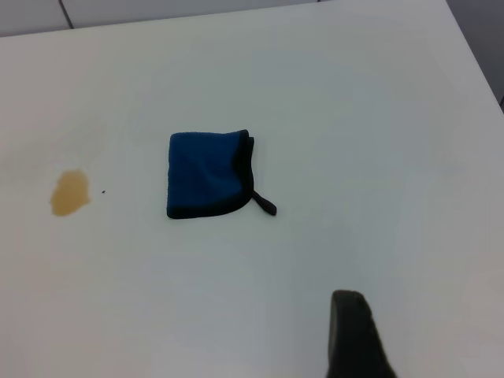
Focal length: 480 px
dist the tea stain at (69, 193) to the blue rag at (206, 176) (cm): 17.4
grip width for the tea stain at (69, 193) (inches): 1.8
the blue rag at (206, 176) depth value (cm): 59.7
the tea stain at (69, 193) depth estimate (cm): 60.5
